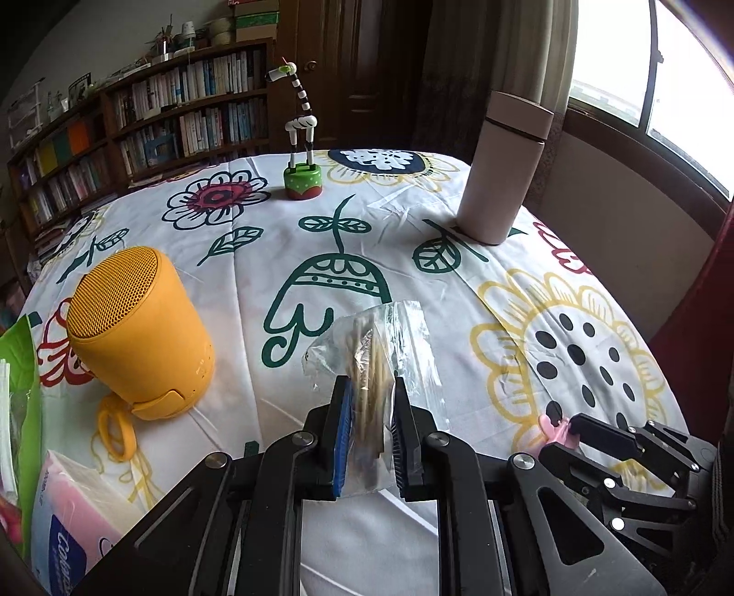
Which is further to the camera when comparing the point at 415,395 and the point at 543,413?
the point at 543,413

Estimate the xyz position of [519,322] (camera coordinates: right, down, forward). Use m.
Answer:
(0.122, 0.009, 0.205)

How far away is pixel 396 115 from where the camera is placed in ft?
4.46

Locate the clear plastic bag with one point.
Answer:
(370,361)

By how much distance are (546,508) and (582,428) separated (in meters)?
0.13

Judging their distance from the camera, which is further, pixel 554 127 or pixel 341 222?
pixel 554 127

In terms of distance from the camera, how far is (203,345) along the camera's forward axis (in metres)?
0.14

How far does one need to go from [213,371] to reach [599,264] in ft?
3.94

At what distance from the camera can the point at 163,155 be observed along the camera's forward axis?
0.91 m

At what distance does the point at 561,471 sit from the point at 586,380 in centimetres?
10.1

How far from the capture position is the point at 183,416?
0.13 m

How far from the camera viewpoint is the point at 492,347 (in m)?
0.19

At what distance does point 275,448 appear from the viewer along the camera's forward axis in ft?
0.23

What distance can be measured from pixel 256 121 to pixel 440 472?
1.43 metres

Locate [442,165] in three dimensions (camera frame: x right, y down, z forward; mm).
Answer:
(126, -250, 427)

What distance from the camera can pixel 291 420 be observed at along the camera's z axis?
0.14m

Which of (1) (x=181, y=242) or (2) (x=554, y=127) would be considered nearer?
(1) (x=181, y=242)

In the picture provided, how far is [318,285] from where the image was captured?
0.21m
